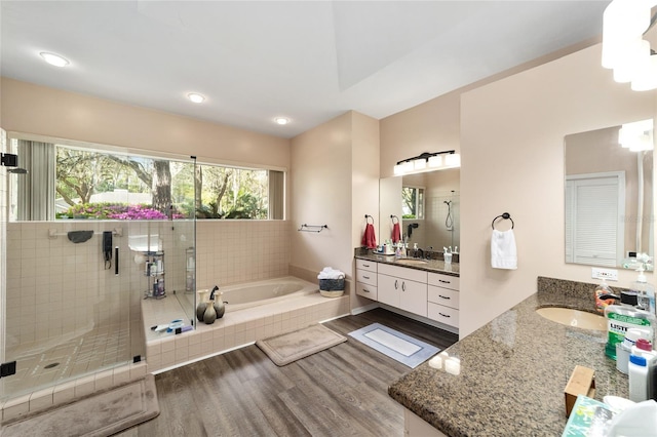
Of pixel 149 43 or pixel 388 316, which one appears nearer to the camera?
pixel 149 43

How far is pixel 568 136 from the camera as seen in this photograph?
170cm

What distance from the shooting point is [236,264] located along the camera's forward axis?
159 inches

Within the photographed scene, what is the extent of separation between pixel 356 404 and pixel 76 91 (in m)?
4.25

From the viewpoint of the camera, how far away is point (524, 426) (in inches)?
24.0

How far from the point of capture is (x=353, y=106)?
330 centimetres

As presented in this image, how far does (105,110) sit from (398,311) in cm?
453

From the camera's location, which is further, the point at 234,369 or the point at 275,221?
the point at 275,221

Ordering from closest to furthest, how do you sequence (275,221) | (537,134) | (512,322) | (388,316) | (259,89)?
(512,322), (537,134), (259,89), (388,316), (275,221)

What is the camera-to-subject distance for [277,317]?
2.88m

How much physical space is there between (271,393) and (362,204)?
95.6 inches

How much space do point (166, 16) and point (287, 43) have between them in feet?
2.89

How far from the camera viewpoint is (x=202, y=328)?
253cm

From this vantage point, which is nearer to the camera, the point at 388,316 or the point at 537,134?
the point at 537,134

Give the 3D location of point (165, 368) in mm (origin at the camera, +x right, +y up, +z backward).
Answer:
(-1469, -1358, -2270)

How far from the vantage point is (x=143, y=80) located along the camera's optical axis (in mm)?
2635

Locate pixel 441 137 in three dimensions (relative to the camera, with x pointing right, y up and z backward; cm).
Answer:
(138, 98, -307)

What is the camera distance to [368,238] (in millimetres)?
3531

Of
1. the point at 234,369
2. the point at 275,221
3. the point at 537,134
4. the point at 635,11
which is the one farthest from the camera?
the point at 275,221

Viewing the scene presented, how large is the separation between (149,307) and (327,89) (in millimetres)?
3258

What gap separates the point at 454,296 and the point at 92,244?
400 centimetres

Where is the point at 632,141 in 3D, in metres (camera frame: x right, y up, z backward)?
(1.80, 0.46, -1.49)

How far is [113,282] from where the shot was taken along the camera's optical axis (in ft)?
9.34
